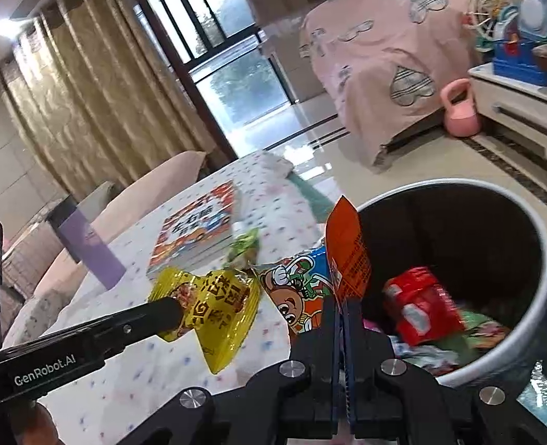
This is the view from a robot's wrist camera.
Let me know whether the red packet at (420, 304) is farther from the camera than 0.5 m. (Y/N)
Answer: N
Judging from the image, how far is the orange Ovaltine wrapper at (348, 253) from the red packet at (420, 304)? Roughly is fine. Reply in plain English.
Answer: The distance from the orange Ovaltine wrapper at (348, 253) to the red packet at (420, 304) is 0.15 m.
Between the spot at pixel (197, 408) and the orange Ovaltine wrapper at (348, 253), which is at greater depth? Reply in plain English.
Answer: Depth comparison of the spot at pixel (197, 408) and the orange Ovaltine wrapper at (348, 253): the farther is the orange Ovaltine wrapper at (348, 253).
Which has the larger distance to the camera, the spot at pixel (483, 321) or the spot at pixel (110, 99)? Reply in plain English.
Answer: From the camera's viewpoint, the farther of the spot at pixel (483, 321) and the spot at pixel (110, 99) is the spot at pixel (110, 99).
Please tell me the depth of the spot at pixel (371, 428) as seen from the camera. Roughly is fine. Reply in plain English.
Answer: The estimated depth of the spot at pixel (371, 428) from the camera is 0.06 m.
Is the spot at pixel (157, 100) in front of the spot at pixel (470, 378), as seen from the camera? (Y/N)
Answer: N
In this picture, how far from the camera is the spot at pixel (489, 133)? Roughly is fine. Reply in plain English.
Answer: In this image, the depth of the spot at pixel (489, 133) is roughly 1.14 m.
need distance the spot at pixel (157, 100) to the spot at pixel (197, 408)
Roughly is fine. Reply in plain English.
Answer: The segment joining the spot at pixel (157, 100) and the spot at pixel (197, 408) has a length of 2.41 m.
